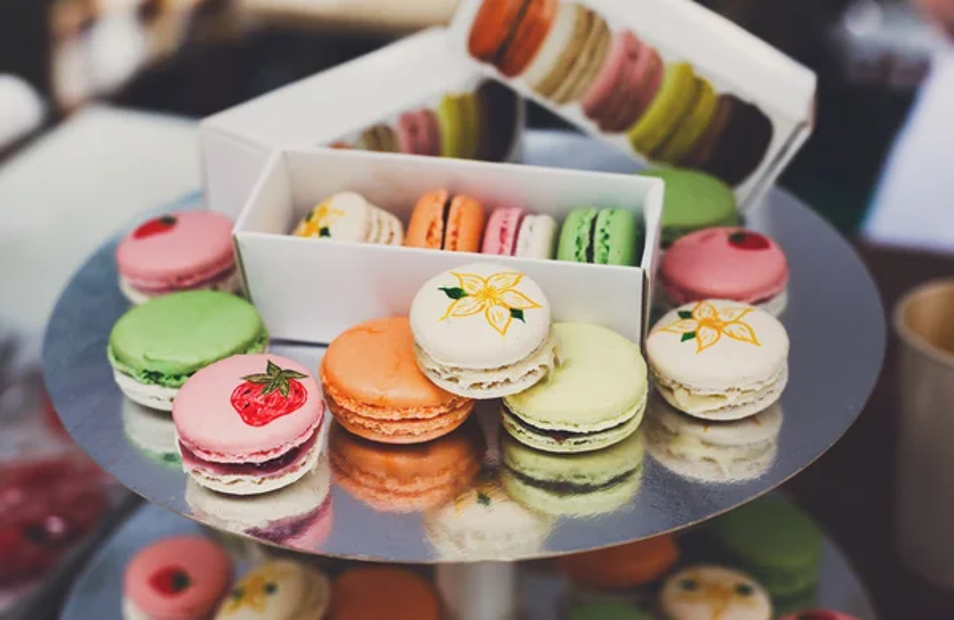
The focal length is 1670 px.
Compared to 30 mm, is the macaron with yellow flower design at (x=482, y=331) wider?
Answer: yes
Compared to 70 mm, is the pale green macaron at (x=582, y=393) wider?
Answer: no
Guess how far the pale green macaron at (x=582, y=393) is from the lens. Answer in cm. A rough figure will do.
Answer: 50 cm
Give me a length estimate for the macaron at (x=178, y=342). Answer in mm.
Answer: 49 mm
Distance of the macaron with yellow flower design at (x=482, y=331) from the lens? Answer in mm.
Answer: 495 mm
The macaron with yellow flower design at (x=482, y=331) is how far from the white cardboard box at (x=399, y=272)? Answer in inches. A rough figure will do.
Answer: 2 in
